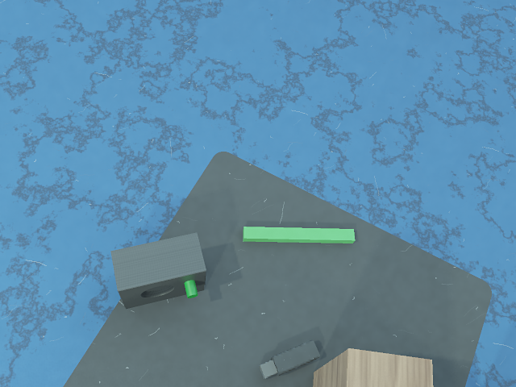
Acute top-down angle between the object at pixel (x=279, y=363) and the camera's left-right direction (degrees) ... 23
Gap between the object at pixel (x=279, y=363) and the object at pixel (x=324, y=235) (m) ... 0.09
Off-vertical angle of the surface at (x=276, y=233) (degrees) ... 90
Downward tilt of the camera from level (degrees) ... 63
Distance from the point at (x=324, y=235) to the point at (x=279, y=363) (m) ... 0.12
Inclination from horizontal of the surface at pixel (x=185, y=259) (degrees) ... 0
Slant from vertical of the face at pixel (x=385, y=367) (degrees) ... 90
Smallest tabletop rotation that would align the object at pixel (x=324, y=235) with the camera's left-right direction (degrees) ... 1
